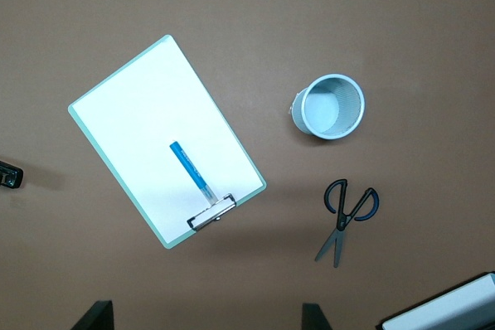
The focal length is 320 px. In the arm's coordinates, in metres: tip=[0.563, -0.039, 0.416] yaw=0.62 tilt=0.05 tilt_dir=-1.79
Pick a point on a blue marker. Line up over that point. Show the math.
Blue marker: pixel (175, 147)
Where the gripper would land: (231, 193)
Offset right in the picture ≈ -0.096 m
Offset up in the picture ≈ 0.084 m
Picture right, in the arm's axes = (cos(yaw), sin(yaw)) = (cos(0.62), sin(0.62)) = (0.814, 0.581)
Picture up, in the arm's axes = (-sin(yaw), cos(yaw)) = (-0.581, 0.814)
Move = offset right × picture right + offset up × picture up = -0.096 × (0.814, 0.581) + 0.084 × (-0.581, 0.814) = (-0.127, 0.013) m
New position = tip + move = (0.563, -0.039) + (-0.127, 0.013) = (0.436, -0.026) m
Distance to move = √((-0.127)² + 0.013²) = 0.128 m
Lined up already (within 0.02 m)? 0.128 ≥ 0.02, so no
